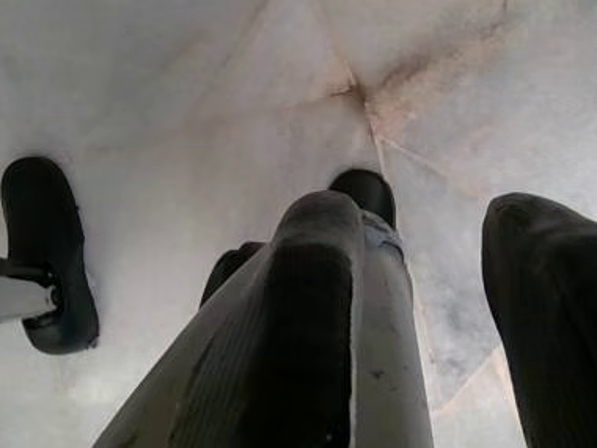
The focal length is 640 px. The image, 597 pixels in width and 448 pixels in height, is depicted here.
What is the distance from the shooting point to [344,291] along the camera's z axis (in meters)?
0.07

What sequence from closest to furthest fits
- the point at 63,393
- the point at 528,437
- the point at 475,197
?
1. the point at 528,437
2. the point at 475,197
3. the point at 63,393

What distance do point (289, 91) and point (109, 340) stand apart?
31.5cm

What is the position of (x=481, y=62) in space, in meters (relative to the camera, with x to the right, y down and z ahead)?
(0.175, -0.154, 0.590)

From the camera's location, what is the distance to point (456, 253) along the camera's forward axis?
2.019 feet

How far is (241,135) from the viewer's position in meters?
0.63

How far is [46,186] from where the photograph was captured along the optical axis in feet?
2.11

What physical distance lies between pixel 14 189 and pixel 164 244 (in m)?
0.16

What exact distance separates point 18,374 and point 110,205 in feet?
0.68

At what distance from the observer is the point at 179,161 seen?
639 mm

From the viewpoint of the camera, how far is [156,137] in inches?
25.13

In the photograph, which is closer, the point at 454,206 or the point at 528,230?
the point at 528,230

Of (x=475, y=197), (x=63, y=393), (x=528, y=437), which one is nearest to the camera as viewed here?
(x=528, y=437)

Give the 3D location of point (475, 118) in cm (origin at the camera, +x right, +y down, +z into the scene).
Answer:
(17.0, -10.1, 59.7)

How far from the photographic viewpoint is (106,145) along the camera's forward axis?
64.6 centimetres

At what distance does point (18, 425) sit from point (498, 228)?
0.72 metres

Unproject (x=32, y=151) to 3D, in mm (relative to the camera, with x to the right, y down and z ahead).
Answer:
(-271, -75, 657)

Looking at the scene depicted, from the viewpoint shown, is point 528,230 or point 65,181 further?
point 65,181

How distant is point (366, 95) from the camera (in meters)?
0.61

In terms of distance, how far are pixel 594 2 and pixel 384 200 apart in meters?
0.27

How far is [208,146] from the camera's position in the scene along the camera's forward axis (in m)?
0.63

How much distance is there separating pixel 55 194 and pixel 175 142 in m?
0.13

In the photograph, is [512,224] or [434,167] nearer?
[512,224]
